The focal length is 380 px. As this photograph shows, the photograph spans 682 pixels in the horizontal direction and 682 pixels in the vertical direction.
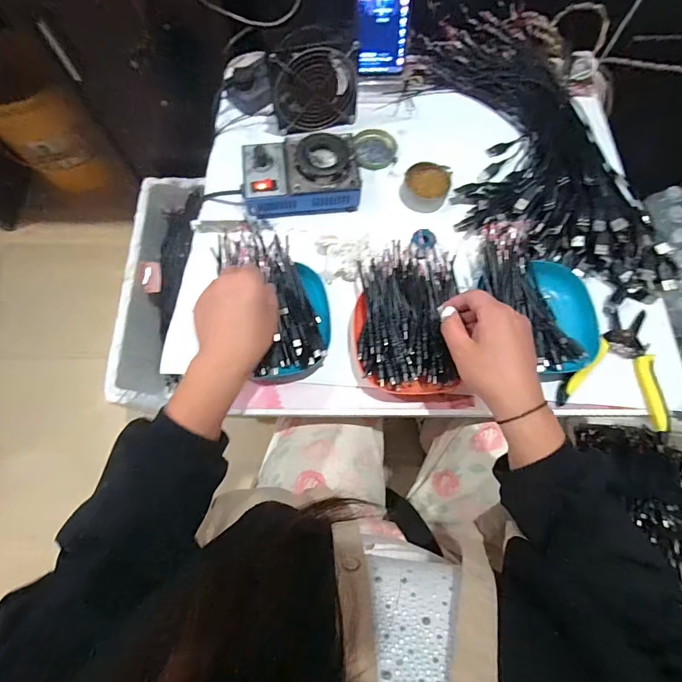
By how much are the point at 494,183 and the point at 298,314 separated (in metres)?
0.329

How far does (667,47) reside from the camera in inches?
28.18

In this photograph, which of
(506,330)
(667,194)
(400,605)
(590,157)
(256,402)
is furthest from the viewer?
(667,194)

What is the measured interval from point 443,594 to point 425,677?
5.7cm

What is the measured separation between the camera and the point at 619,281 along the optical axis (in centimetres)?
46.9

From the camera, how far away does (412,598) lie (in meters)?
0.254

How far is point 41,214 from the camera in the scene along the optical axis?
1.108 m

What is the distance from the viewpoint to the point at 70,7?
610mm

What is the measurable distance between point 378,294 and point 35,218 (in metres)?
1.184

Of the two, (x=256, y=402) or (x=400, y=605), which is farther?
(x=256, y=402)

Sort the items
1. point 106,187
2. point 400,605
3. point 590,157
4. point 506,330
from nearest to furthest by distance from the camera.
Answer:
point 400,605 → point 506,330 → point 590,157 → point 106,187

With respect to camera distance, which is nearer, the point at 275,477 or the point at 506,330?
the point at 506,330

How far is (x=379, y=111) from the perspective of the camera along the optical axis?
57.7cm

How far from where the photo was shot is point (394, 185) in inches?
21.27

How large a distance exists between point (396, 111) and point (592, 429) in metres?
0.633

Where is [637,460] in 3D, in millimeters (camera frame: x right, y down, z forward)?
(506, 204, 651)

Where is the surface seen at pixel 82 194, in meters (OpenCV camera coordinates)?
(-0.749, -0.426, 1.105)

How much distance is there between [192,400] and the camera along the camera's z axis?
0.328m

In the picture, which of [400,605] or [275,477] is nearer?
[400,605]

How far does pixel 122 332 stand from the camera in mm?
761

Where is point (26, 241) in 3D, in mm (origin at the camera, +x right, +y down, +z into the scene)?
(-898, -285, 1089)

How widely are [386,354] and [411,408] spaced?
7.0 centimetres

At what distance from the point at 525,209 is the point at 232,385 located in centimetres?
42.0
